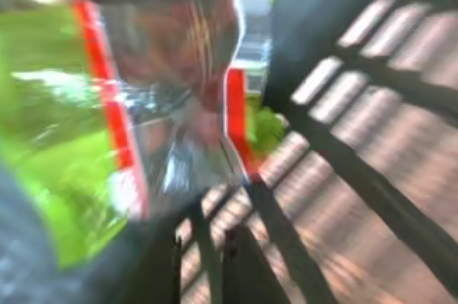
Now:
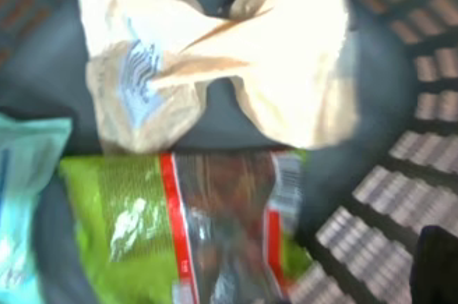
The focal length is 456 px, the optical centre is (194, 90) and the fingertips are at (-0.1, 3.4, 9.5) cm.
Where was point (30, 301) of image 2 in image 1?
out of view
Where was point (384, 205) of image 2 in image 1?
[382, 45]
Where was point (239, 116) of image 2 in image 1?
out of view
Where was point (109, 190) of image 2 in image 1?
[13, 57]
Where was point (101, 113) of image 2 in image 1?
out of view
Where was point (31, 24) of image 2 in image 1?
out of view
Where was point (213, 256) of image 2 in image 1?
[160, 132]
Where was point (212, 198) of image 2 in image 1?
[152, 58]
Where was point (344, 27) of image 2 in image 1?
out of view
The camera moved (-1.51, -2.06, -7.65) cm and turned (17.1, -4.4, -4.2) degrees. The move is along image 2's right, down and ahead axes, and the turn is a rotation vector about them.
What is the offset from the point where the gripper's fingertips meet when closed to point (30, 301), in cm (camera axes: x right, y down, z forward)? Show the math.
In image 1: out of view, so can't triangulate
Estimated depth ≈ 27.5 cm
Right of the camera ≈ -10.1 cm
Down from the camera ≈ 12.9 cm
Offset = (right, down, depth) - fingertips = (-10.1, 12.9, 27.5) - (-0.1, 3.4, 9.5) = (-10.0, 9.5, 18.0) cm
Is that point where the fingertips would close? no
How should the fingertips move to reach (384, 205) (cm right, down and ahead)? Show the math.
In image 1: (382, 45)
Lens distortion: small
Without the rotation = (382, 45) rotated by (-17.1, 4.4, 4.2) degrees = (427, 200)
Shift in x = 427 - 384 = 43 px
Pixels from centre = 427 - 194 = 233 px
Depth = (focal length × move right - pixels from centre × move ahead) / shift = (456 × (-1.51) - 233 × (-7.65)) / 43 = (-688.56 - (-1782.45)) / 43 = 1093.89 / 43 = 25.4 cm
Right of the camera = (x - centre x) × depth / focal length = (384 - 194) × 25.4 / 456 = 10.6 cm
Down from the camera = (y - centre y) × depth / focal length = (205 - 90) × 25.4 / 456 = 6.4 cm
Offset = (right, down, depth) - fingertips = (10.6, 6.4, 25.4) - (-0.1, 3.4, 9.5) = (10.7, 3.0, 15.9) cm
Is that point where the fingertips would close? no
